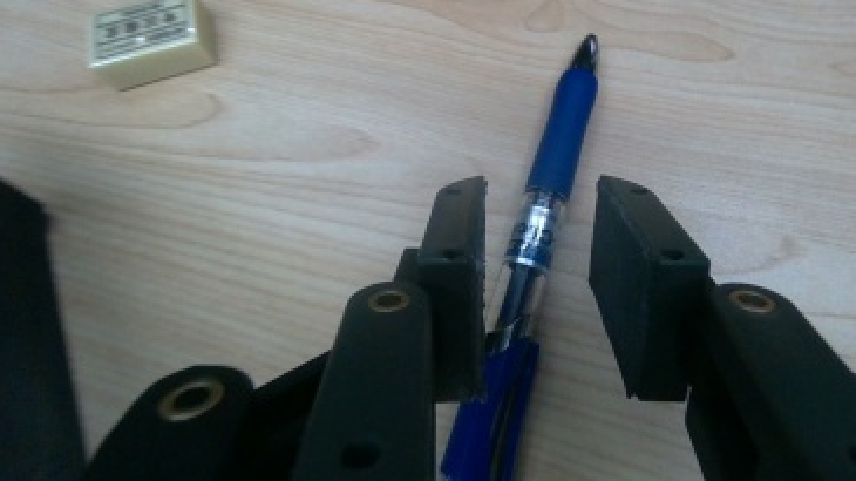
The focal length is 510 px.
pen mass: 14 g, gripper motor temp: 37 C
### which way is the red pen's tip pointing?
The pen is blue; its tip points up.

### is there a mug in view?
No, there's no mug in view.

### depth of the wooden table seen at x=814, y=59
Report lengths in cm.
about 15.3 centimetres

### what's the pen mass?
The pen mass is 14 g.

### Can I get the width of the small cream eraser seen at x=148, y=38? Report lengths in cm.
about 2.4 centimetres

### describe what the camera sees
A black two-jaw gripper is over a blue pen on a light wood-grain surface, with a small cream block with printed text at the upper left.

